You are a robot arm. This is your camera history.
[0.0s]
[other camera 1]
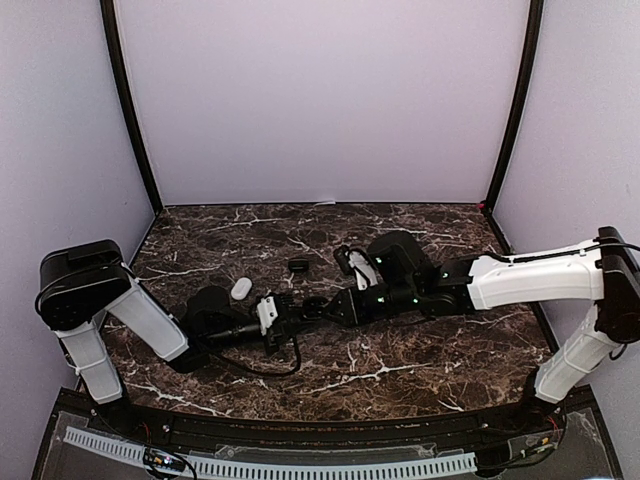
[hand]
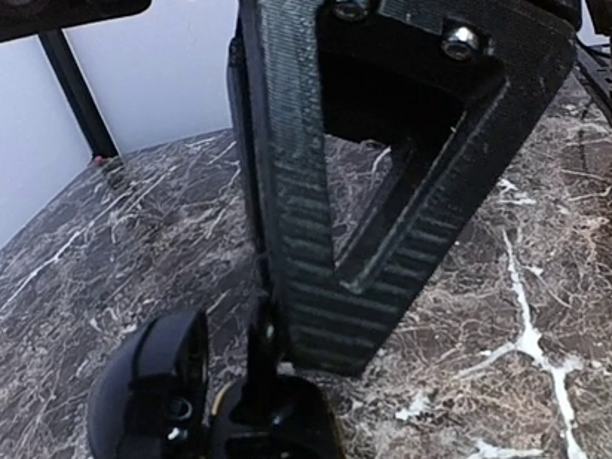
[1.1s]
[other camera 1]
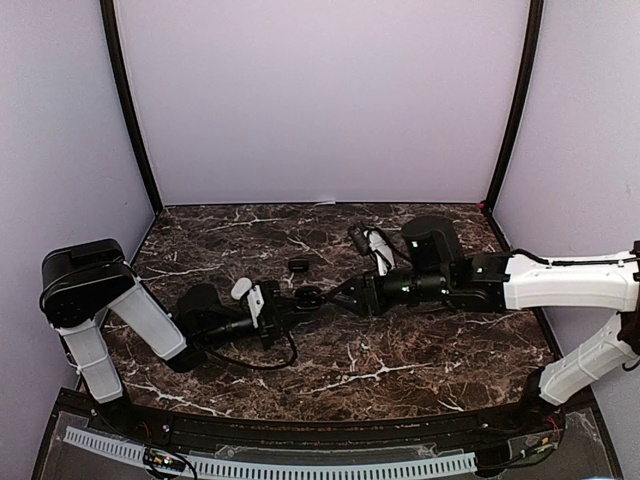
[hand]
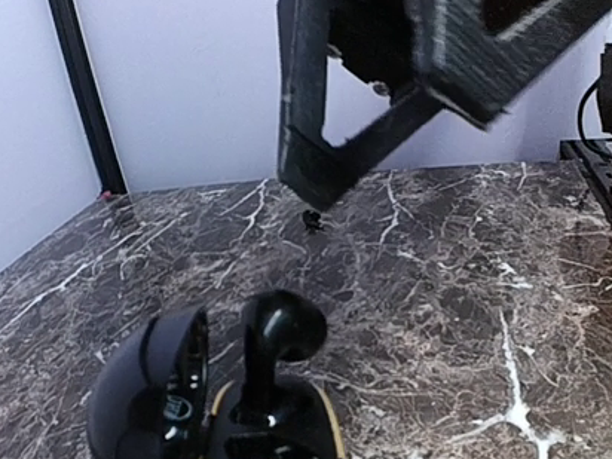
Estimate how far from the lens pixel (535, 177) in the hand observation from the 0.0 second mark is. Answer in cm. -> Around 36.3 cm.
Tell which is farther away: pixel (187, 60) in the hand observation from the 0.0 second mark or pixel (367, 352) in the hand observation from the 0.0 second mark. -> It's pixel (187, 60) in the hand observation from the 0.0 second mark.
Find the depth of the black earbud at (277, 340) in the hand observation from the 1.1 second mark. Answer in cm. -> Somewhere near 9.6 cm.
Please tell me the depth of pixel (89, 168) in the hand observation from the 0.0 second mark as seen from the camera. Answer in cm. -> Pixel (89, 168) in the hand observation from the 0.0 second mark sits about 74.8 cm away.
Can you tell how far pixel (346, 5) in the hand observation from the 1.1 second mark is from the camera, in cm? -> Its depth is about 14.5 cm.
